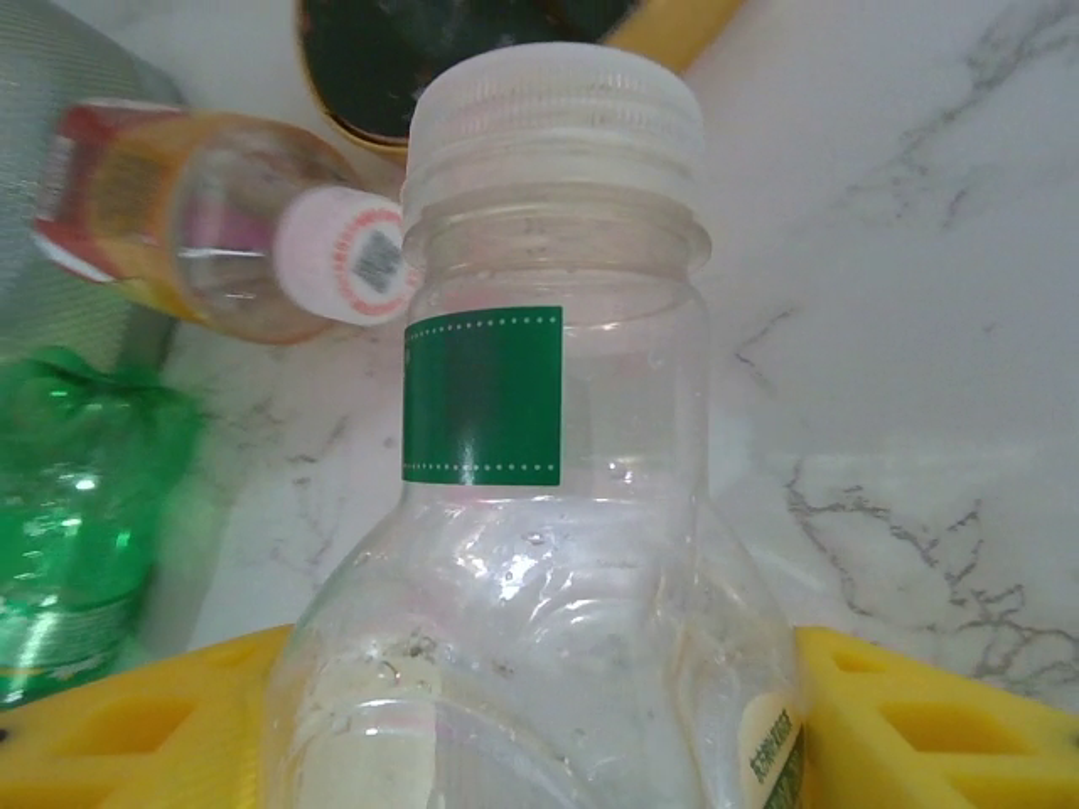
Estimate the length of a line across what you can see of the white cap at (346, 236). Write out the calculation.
Physical span ≈ 2.9 cm
Edges: (346, 187), (346, 321)
Apparent span = 321 - 187 = 134 px
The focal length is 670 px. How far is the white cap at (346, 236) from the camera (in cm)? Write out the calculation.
Depth = focal length * physical span / apparent span = 670 * 2.9 / 134 = 14.5 cm
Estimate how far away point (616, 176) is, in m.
0.076
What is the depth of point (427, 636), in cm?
6.1
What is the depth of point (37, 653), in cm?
20.7
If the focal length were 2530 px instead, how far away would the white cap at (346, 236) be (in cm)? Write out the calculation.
Depth = focal length * physical span / apparent span = 2530 * 2.9 / 134 = 54.8 cm
